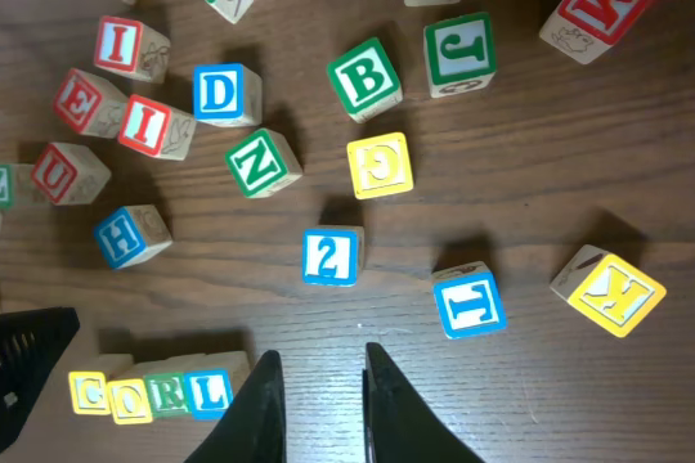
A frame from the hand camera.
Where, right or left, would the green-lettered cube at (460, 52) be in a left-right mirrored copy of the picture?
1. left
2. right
1
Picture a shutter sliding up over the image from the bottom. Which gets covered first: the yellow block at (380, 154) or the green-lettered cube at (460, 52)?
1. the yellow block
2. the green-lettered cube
1
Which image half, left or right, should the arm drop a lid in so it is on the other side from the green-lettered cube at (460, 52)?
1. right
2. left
2
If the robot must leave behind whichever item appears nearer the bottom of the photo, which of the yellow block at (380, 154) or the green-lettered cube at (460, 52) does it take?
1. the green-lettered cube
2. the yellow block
1
